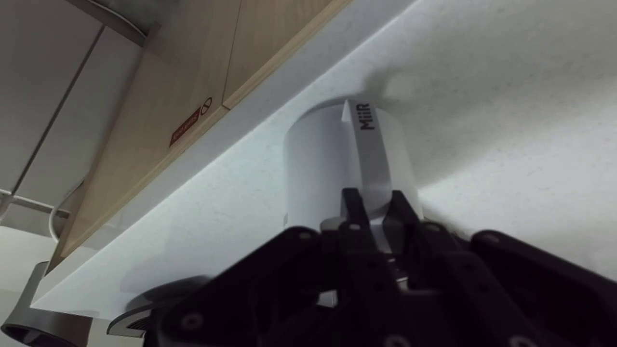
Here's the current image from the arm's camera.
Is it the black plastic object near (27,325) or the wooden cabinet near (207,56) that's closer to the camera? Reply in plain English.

Out of the black plastic object near (27,325) and the wooden cabinet near (207,56), closest to the camera is the wooden cabinet.

